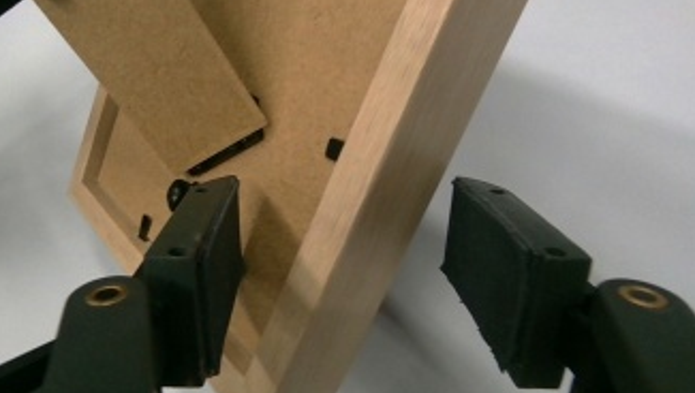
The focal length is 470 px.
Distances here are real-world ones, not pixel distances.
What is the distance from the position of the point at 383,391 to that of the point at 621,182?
0.097m

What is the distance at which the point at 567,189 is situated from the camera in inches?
6.11

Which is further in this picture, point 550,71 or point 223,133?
point 550,71

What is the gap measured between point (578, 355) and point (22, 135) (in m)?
0.326

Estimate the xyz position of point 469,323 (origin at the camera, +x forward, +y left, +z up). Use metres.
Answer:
(0.142, -0.036, -0.038)

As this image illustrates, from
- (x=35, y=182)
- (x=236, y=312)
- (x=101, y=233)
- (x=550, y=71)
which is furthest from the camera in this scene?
(x=35, y=182)

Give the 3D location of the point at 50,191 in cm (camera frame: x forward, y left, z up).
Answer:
(24.1, 16.3, 0.3)

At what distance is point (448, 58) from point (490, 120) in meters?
0.104

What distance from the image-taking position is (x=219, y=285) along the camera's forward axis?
7.5cm

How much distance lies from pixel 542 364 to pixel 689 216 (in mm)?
95

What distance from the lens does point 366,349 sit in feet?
0.483

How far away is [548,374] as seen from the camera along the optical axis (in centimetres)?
7.5

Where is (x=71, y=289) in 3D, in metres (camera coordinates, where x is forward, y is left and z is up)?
(0.199, 0.125, -0.042)

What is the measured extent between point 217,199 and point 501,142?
0.121 meters

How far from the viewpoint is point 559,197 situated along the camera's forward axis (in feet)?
0.507

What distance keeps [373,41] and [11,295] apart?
0.217 m

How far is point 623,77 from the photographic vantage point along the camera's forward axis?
0.170 meters

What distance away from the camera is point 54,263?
0.211 m

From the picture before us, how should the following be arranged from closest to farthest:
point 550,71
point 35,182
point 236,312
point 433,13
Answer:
1. point 433,13
2. point 236,312
3. point 550,71
4. point 35,182

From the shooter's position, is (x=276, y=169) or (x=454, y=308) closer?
(x=276, y=169)

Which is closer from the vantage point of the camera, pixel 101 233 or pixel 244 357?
pixel 244 357

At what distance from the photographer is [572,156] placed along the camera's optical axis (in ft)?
0.527

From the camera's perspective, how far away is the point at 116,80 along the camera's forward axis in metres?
0.108
